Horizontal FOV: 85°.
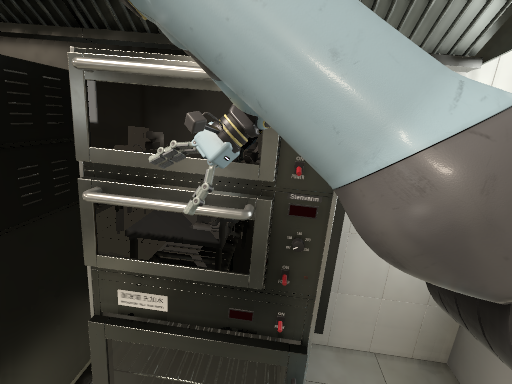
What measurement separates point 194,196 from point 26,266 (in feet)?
3.542

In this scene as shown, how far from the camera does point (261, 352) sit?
2.706 ft

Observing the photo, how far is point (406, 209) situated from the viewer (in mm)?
129

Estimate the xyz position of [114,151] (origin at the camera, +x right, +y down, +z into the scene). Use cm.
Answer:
(-36.3, -10.4, 71.3)

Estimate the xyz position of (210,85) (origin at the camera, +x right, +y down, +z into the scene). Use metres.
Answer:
(-0.106, -0.249, 0.649)

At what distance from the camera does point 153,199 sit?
68.3cm

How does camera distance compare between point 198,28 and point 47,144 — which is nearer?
point 198,28

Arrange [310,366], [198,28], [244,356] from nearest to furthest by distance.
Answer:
[198,28] → [244,356] → [310,366]

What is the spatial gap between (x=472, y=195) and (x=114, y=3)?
1783 mm

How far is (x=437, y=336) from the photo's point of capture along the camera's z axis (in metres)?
1.949

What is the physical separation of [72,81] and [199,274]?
1.930 feet

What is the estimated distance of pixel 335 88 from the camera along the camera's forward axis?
134mm

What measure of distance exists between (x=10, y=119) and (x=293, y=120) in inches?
49.25

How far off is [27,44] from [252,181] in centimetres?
191.3

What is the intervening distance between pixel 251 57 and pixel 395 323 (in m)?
2.286

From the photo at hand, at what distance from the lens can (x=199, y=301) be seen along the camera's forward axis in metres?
0.844

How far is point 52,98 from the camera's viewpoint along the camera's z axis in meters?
1.163

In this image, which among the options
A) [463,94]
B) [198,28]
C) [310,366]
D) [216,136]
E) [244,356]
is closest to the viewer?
[463,94]

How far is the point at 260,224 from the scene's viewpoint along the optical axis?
2.380 feet

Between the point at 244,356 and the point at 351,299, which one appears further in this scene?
the point at 351,299

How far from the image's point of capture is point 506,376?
1.512 metres

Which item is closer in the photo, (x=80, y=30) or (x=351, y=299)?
(x=80, y=30)

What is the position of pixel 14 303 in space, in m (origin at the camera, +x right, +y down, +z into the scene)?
(-0.953, 0.440, 1.096)
